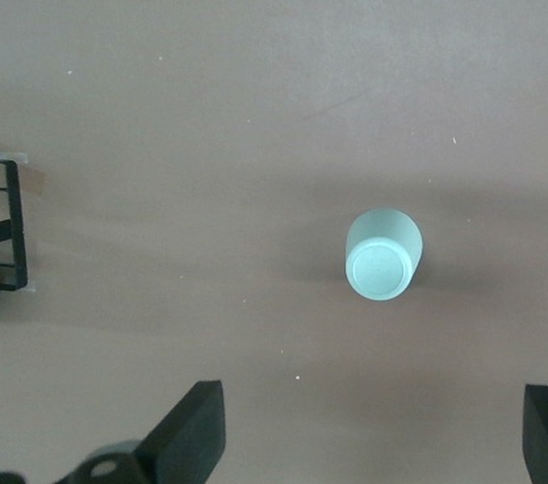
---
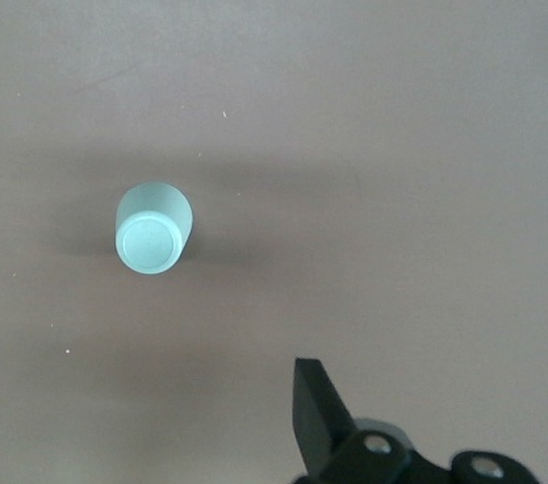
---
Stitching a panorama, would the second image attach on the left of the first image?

no

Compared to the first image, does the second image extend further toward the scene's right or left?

right

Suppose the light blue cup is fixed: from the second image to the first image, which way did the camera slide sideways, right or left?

left

